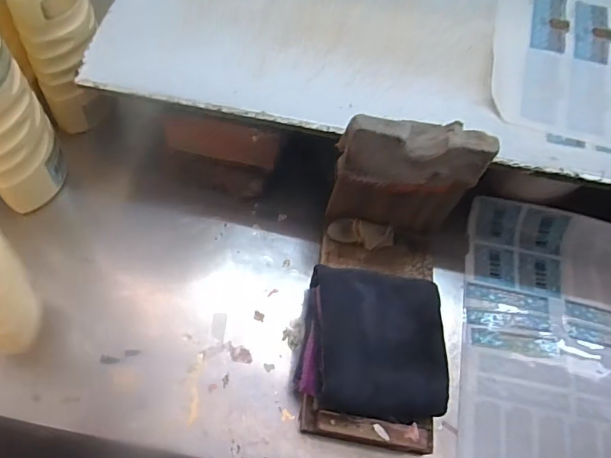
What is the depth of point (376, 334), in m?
0.410
